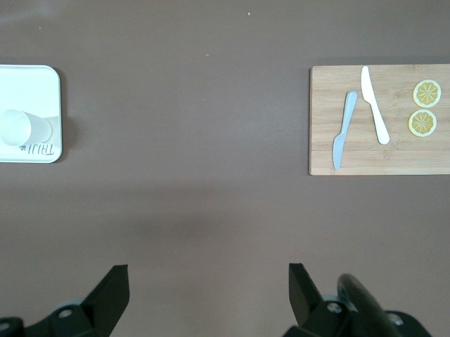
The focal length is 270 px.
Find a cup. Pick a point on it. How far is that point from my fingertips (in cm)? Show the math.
Where the fingertips would meet: pixel (208, 268), depth ~ 16.4 cm
Cup: pixel (22, 128), depth ~ 57.6 cm
Forward = object depth - fingertip depth = 57.6 - 16.4 = 41.2 cm
Right of the fingertips ~ -42.5 cm
Down from the fingertips ~ -14.9 cm
Straight-line distance = sqrt(forward**2 + right**2 + down**2) = sqrt(41.2**2 + (-42.5)**2 + (-14.9)**2) = 61.0 cm
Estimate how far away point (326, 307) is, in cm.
10.4
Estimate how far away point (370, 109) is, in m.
0.597
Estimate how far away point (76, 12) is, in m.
0.608
